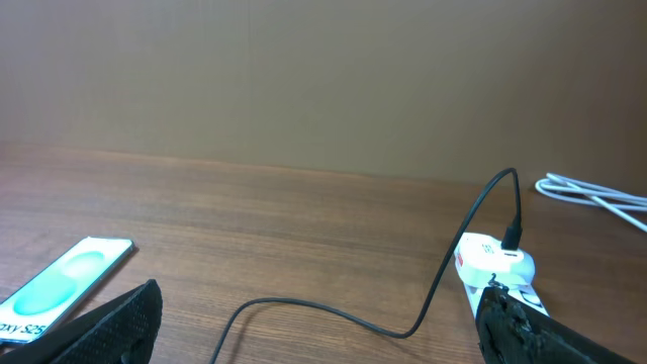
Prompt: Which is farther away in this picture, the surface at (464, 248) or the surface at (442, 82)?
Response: That would be the surface at (442, 82).

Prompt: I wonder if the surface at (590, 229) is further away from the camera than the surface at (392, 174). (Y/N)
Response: N.

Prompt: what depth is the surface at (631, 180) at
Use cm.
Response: About 58.2 cm.

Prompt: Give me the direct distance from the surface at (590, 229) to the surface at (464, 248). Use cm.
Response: About 29.3 cm, straight-line.

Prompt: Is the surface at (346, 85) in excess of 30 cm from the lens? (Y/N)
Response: Y.

